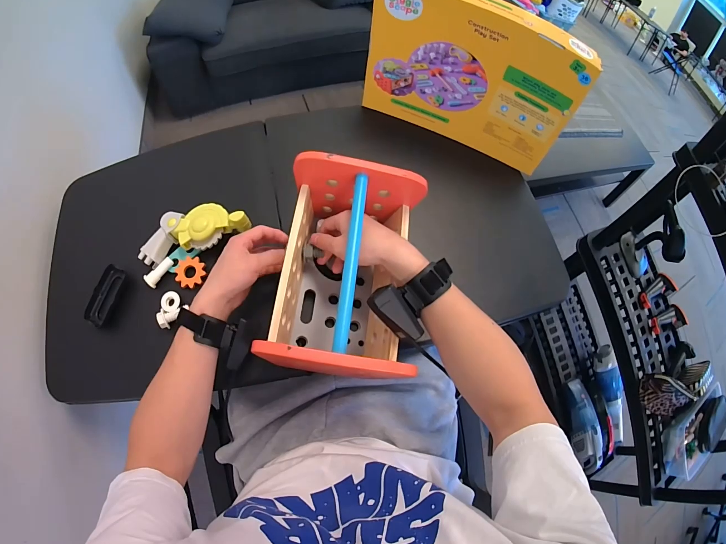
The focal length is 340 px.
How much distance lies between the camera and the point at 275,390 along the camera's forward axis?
50.2 centimetres

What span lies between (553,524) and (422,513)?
0.397 ft

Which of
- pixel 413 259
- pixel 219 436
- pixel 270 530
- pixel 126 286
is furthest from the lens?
pixel 219 436

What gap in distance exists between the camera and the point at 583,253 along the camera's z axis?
2.767ft

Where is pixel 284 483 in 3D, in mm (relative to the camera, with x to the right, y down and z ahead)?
(-88, 256, 348)

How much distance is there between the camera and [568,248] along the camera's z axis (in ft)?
4.605

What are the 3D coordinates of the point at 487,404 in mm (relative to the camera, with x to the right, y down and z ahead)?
(142, 146, 344)

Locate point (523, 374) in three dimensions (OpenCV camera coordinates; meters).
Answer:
(0.177, 0.109, 0.332)

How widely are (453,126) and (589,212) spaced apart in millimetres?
1405

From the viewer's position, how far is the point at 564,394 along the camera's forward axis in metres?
1.092

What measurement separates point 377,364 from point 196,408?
0.220m

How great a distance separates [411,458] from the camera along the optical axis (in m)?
0.420

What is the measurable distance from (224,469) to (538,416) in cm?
55.9

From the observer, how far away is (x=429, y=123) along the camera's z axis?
65.5cm

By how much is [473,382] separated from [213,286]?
326 millimetres

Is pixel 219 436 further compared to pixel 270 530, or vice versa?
pixel 219 436

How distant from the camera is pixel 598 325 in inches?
46.16

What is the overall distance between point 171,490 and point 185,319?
205 mm

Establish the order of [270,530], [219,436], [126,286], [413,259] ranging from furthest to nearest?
[219,436]
[126,286]
[413,259]
[270,530]

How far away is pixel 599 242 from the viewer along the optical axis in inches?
32.35

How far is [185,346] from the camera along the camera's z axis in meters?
0.356

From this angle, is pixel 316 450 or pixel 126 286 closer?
pixel 316 450
